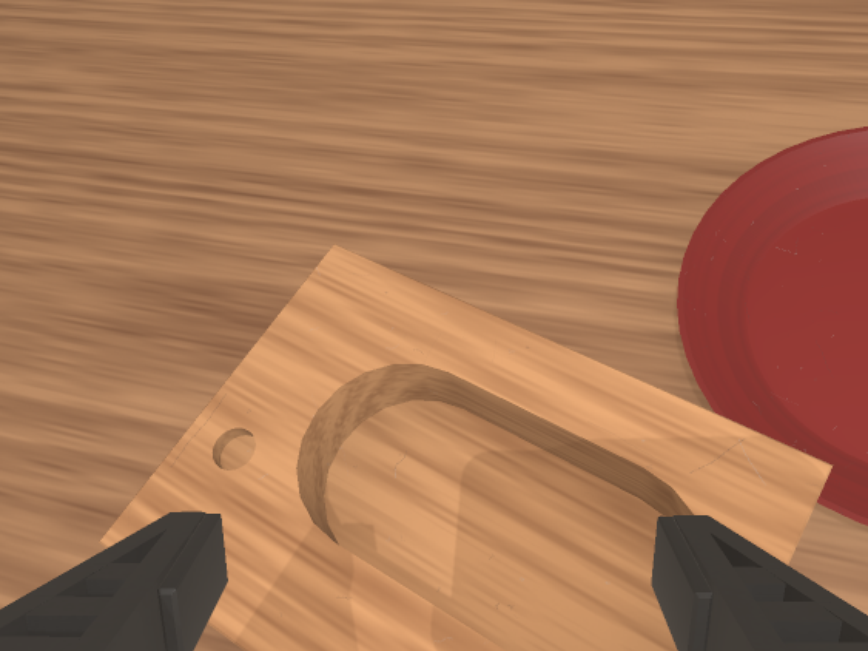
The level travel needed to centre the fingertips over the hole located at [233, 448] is 2.7 in.
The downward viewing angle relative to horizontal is 57 degrees.
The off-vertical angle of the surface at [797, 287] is 90 degrees.
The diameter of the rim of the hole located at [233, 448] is 0.4 in.
